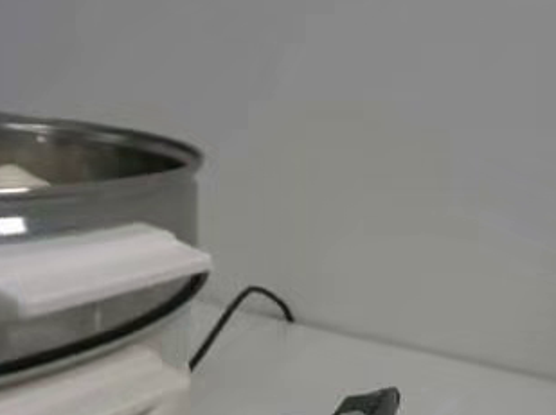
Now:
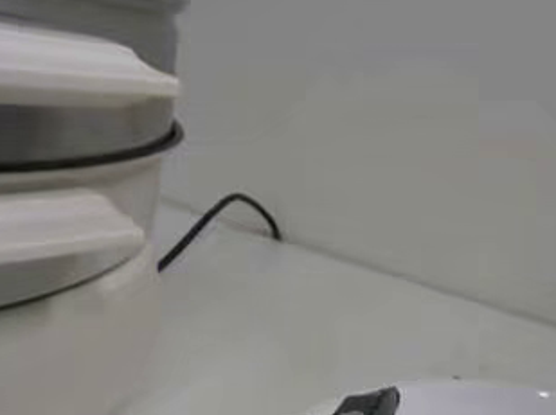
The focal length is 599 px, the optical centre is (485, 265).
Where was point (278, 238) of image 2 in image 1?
[291, 320]
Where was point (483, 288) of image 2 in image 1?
[487, 349]
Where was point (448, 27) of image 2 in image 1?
[431, 115]
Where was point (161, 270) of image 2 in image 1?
[194, 368]
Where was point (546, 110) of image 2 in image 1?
[528, 183]
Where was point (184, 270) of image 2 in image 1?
[213, 362]
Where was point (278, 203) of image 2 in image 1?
[289, 291]
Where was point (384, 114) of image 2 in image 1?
[379, 197]
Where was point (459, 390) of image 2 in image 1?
out of view
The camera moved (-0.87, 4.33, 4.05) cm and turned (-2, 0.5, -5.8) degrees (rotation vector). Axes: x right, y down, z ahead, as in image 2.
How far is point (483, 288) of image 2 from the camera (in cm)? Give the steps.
In image 1: (487, 349)
Lens distortion: small
Corrected for the turn = (487, 349) rotated by (2, -0.5, 5.8) degrees = (474, 327)
Disparity in y = 327 - 288 = 39 px
Pixels from centre = 327 - 265 = 62 px
Depth = (focal length * move down - pixels from centre * move ahead) / disparity = (599 * 4.33 - 62 * 4.05) / 39 = (2593.67 - 251.1) / 39 = 2342.57 / 39 = 60.1 cm
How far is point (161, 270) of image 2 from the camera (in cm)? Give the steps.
In image 1: (194, 368)
Lens distortion: small
Corrected for the turn = (194, 368) rotated by (2, -0.5, 5.8) degrees = (181, 317)
Disparity in y = 317 - 270 = 47 px
Pixels from centre = 317 - 265 = 52 px
Depth = (focal length * move down - pixels from centre * move ahead) / disparity = (599 * 4.33 - 52 * 4.05) / 47 = (2593.67 - 210.6) / 47 = 2383.07 / 47 = 50.7 cm
